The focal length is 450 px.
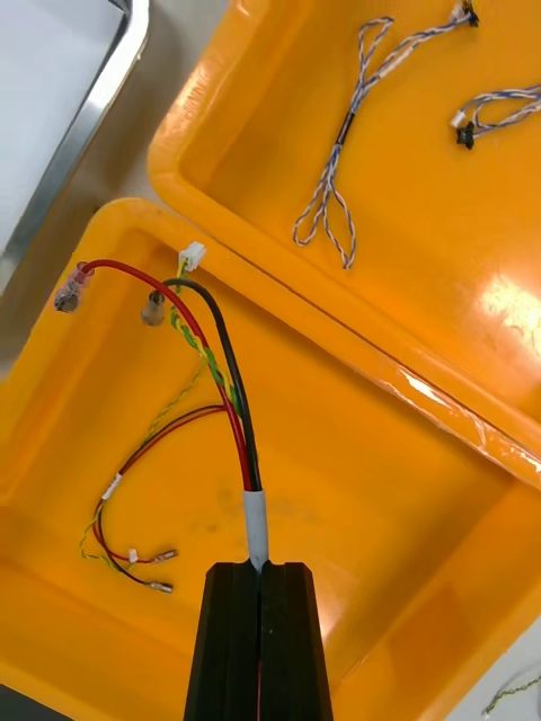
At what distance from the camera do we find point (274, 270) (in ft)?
0.748

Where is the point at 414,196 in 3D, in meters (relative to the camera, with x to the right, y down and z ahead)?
(0.097, -0.104, 0.280)

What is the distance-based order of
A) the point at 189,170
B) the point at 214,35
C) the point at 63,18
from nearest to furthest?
the point at 214,35, the point at 189,170, the point at 63,18

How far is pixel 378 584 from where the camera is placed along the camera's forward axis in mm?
340

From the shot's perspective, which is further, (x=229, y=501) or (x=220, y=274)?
(x=229, y=501)

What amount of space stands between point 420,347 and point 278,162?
5.65 inches

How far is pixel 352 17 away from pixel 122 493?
0.343 meters

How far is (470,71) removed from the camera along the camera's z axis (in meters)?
0.265

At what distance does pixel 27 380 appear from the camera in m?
0.240

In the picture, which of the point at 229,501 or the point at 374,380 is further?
the point at 229,501

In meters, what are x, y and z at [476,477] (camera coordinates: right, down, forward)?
(0.157, 0.085, 0.322)

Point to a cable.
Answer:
[231, 383]

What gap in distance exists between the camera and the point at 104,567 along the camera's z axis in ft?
1.098

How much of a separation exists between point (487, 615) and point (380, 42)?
361 mm

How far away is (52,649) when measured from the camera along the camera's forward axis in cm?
30.1

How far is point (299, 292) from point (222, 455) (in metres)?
0.142

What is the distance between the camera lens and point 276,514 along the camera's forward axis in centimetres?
32.7

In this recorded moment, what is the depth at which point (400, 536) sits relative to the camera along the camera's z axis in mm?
332
